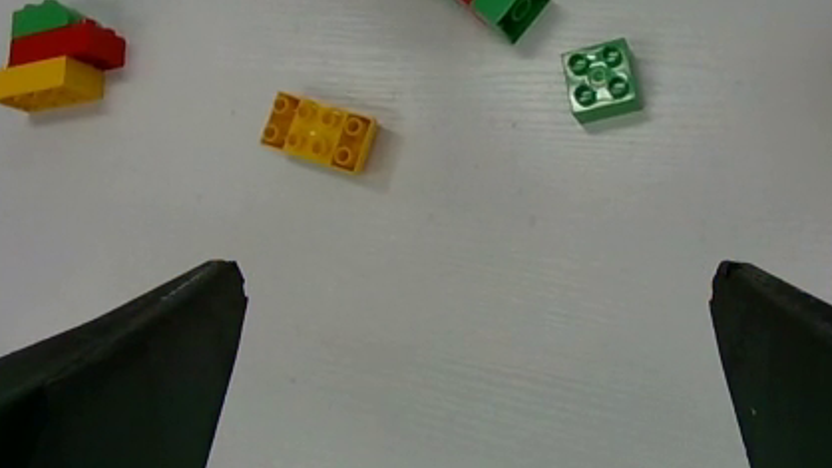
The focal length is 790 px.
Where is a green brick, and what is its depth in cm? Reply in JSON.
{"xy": [606, 90], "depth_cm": 36.8}
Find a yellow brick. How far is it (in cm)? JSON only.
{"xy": [38, 86], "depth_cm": 47.4}
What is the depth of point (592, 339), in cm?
36.5
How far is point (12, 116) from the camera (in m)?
0.52
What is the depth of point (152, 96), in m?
0.48
